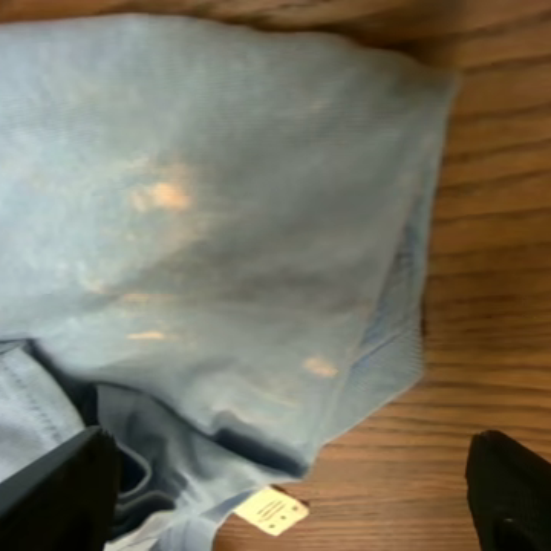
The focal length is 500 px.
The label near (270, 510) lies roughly 13.2 cm from the fingertips.
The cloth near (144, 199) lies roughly 8.3 cm from the fingertips.
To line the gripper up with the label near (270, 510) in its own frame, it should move 0.9 cm to the left and 10.7 cm down.
